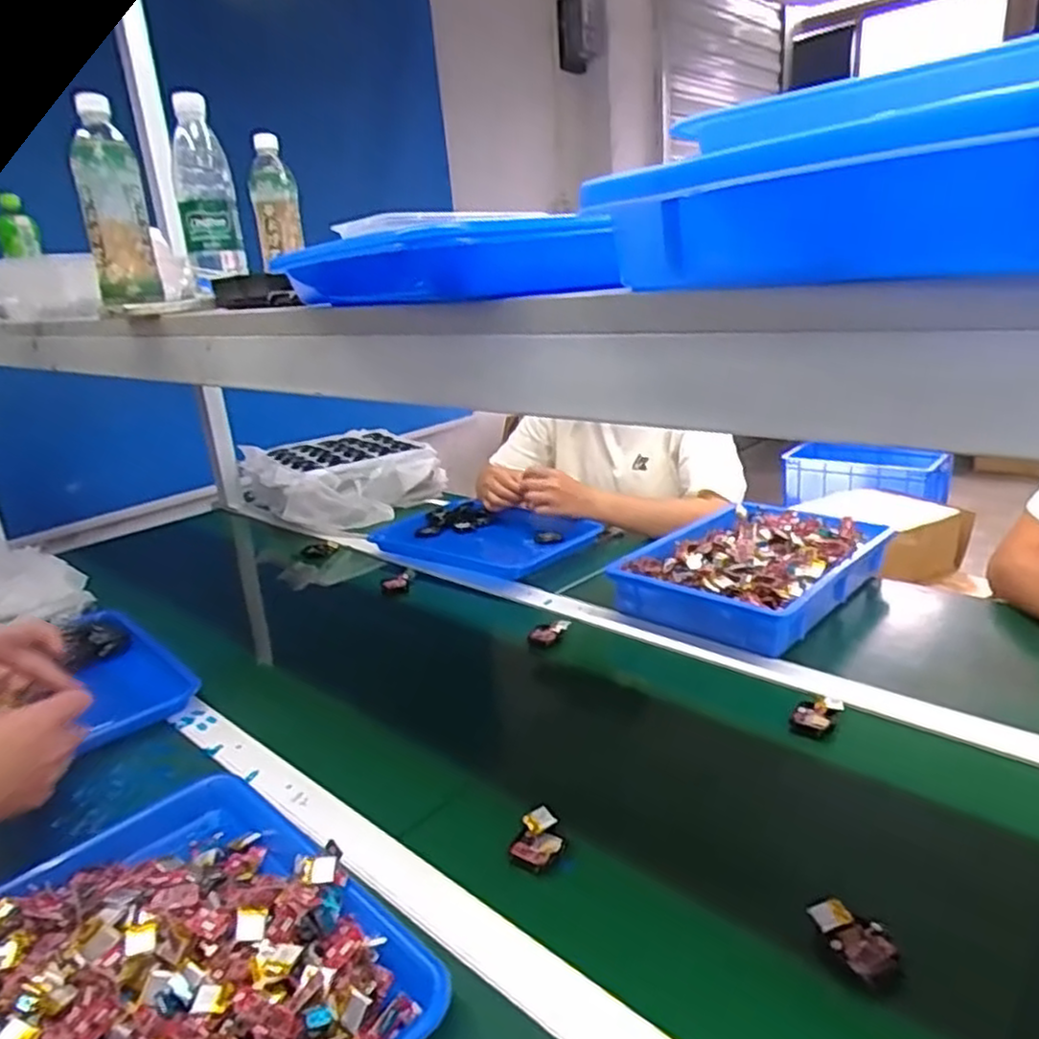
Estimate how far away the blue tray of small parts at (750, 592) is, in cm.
99.4
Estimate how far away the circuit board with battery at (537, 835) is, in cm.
57.9
